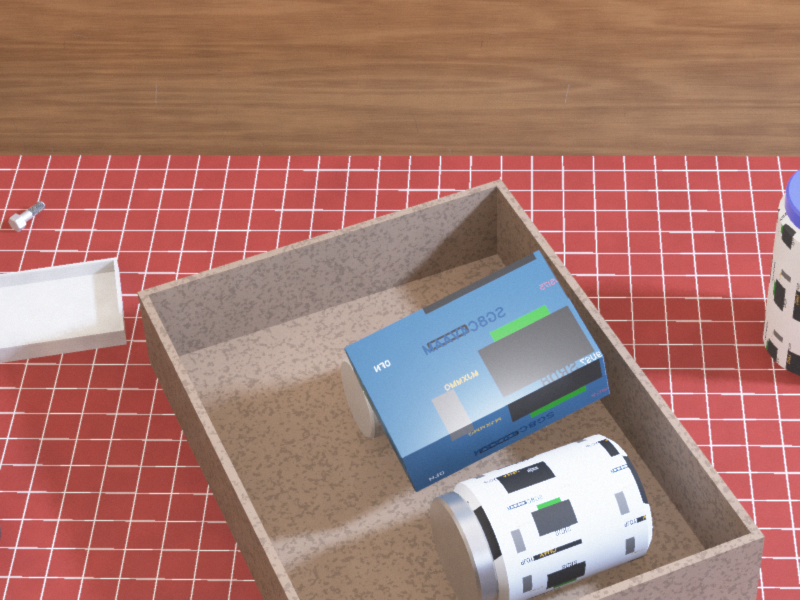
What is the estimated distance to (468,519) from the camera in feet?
4.233

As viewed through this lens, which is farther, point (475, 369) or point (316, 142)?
point (316, 142)

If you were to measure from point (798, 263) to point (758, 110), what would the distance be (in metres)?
0.376

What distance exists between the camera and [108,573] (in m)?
1.382

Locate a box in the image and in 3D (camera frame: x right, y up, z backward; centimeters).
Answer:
(479, 370), at (5.4, -4.8, -133.7)

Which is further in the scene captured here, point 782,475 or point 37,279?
point 37,279

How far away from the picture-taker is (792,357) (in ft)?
4.851

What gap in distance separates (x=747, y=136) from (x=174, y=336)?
22.96 inches

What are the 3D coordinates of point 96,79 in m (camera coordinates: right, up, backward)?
(-0.272, 0.198, -1.776)

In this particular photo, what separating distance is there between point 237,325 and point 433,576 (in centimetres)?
28.3

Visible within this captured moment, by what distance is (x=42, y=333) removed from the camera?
1554 millimetres

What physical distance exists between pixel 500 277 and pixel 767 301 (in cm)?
24.3

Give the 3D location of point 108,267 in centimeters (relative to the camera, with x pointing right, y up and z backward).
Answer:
(-23.5, 2.6, -160.0)

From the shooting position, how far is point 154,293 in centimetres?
147.8

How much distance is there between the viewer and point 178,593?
1367 millimetres

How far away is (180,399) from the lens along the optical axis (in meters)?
1.439

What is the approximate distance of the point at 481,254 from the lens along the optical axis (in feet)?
5.230

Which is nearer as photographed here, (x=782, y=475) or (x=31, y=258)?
(x=782, y=475)

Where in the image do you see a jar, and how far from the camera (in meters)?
(542, 522), 1.292 meters
